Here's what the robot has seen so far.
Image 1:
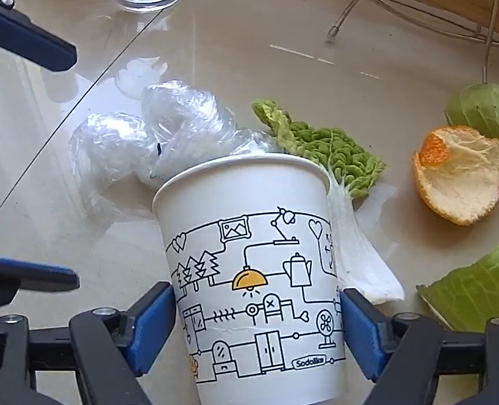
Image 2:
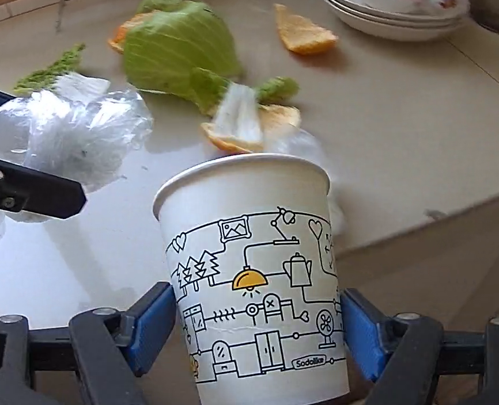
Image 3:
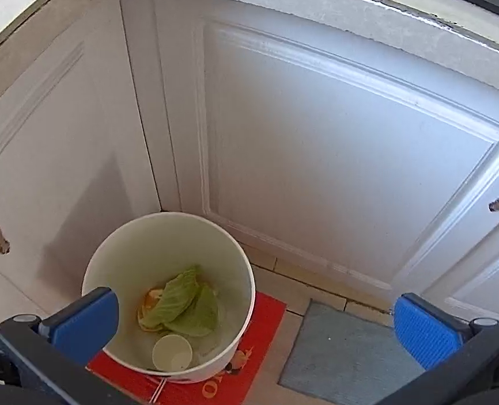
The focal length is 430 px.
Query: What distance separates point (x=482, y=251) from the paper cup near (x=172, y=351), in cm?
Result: around 58.1 centimetres
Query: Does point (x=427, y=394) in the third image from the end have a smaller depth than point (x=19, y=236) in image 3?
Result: yes
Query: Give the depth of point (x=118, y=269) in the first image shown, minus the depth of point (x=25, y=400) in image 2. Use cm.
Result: 15.3 centimetres
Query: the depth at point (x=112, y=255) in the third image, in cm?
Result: around 63.9 centimetres
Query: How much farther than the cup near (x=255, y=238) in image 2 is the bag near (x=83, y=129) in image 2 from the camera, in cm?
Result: around 4.7 centimetres
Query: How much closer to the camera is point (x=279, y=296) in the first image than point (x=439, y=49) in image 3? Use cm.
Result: 26.1 centimetres
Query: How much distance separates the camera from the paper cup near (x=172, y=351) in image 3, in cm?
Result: around 70.9 centimetres
